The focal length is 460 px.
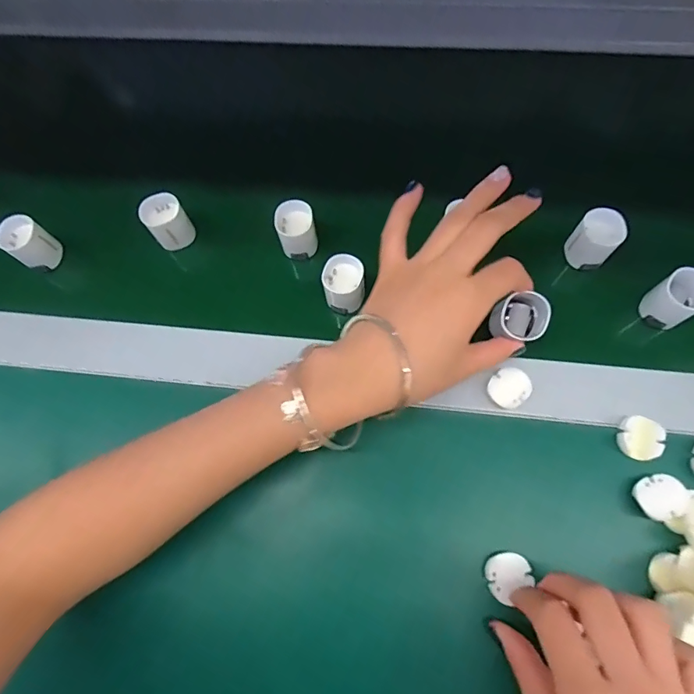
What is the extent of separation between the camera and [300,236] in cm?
34.7

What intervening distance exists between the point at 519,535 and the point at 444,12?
0.524 meters

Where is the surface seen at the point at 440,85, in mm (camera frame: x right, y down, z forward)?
(138, -385, 672)

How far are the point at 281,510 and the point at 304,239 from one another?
0.651ft

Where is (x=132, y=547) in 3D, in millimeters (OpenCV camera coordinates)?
(-116, 109, 248)

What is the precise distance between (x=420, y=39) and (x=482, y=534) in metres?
0.506

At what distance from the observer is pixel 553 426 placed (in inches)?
11.87

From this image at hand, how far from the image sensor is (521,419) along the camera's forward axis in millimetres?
305

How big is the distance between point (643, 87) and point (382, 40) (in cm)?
73.6

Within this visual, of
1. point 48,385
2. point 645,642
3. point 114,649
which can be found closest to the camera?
point 645,642

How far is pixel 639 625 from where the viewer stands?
209mm

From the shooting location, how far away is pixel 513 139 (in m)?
0.726

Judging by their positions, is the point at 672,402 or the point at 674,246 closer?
the point at 672,402

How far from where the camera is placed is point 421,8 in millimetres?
486

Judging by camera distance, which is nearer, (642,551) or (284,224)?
(642,551)

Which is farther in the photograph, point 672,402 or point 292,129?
point 292,129

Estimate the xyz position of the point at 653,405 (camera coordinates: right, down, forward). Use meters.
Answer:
(0.198, 0.038, 0.295)

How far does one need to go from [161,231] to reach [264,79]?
282mm

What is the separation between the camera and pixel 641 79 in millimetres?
926

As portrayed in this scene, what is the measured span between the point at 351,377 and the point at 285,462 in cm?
10.1

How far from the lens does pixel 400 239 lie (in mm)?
273

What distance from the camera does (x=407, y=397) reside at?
24.8 centimetres

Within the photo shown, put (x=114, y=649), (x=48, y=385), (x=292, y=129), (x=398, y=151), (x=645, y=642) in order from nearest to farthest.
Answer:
1. (x=645, y=642)
2. (x=114, y=649)
3. (x=48, y=385)
4. (x=292, y=129)
5. (x=398, y=151)
